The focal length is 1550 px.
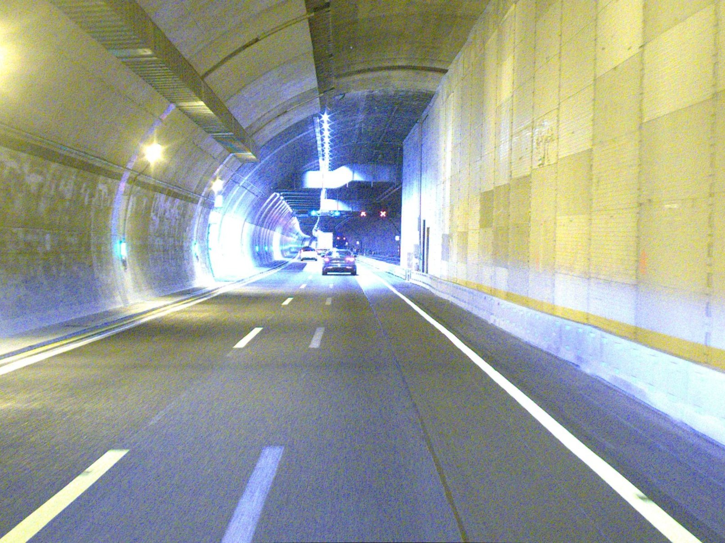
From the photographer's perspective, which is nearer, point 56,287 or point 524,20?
point 56,287

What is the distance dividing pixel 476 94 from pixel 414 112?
992 inches

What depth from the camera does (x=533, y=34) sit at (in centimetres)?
3480

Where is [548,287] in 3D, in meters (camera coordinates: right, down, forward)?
(3.70, 0.31, 30.92)

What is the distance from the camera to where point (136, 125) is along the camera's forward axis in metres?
33.8

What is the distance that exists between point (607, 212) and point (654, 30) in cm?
421

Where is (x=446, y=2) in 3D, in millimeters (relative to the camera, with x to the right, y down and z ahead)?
(2280, -7250, 42101)

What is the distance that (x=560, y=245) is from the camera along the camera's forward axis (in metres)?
29.1

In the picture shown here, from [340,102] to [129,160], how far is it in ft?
90.7

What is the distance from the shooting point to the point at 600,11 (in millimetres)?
24872

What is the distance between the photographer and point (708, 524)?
28.4 ft

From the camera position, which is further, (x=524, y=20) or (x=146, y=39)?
(x=524, y=20)

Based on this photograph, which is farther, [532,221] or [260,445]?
[532,221]

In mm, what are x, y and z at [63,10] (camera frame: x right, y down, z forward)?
(-4286, -3718, 22261)

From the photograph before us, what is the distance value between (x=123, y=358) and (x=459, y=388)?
6.10 metres

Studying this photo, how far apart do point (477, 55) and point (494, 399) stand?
36405 mm

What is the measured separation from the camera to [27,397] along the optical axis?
15619 millimetres

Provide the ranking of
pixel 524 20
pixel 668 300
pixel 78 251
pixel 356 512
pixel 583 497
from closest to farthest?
1. pixel 356 512
2. pixel 583 497
3. pixel 668 300
4. pixel 78 251
5. pixel 524 20

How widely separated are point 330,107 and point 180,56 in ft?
105

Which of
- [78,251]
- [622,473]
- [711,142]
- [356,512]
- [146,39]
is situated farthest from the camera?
[78,251]

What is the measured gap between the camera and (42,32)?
873 inches

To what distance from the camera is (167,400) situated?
15507 mm

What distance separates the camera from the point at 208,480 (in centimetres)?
1031
